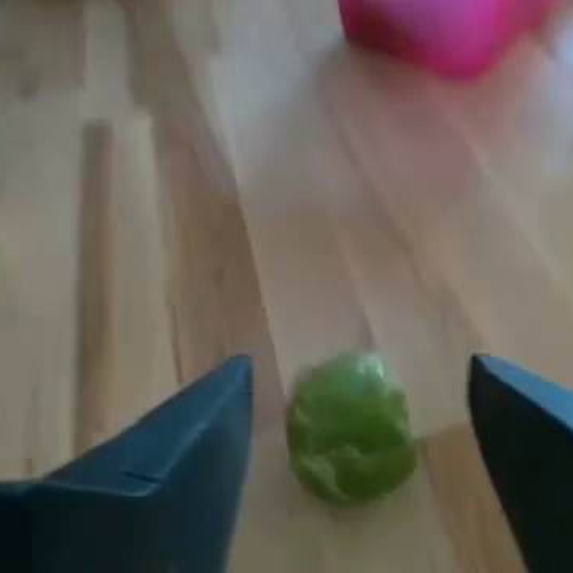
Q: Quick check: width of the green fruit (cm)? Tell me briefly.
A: Best guess: 4.0 centimetres.
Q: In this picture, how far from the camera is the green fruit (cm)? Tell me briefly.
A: Depth: 16.3 centimetres.
